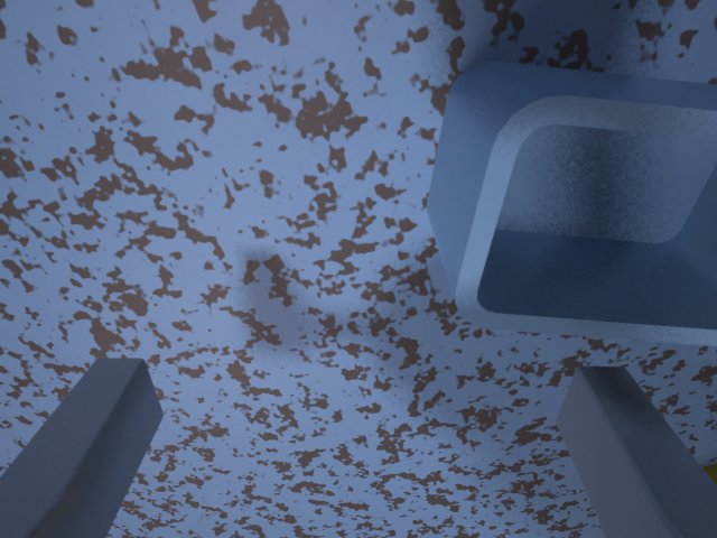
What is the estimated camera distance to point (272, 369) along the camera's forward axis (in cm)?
18.4

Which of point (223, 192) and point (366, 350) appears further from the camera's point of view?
point (366, 350)

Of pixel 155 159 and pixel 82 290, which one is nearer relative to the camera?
pixel 155 159

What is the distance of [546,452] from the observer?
0.214 metres

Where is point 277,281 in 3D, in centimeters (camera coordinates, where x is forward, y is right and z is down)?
(16.1, -3.0, 0.5)

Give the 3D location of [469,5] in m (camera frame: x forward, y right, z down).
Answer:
(0.115, 0.029, -0.069)

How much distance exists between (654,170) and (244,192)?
129 millimetres

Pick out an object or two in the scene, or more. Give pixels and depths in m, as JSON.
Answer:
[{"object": "bin", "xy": [579, 203], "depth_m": 0.141}]

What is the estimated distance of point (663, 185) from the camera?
0.453 feet

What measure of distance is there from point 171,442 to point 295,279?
11.4 centimetres

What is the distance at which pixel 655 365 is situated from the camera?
183mm

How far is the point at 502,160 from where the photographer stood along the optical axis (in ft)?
0.281

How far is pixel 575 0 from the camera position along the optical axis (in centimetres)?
11.4

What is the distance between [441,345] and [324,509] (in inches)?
5.10

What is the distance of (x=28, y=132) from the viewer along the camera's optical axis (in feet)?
0.434

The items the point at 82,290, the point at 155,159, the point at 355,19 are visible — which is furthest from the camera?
the point at 82,290

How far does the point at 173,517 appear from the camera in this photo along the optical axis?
24.4 centimetres

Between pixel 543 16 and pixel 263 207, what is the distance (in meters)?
0.098
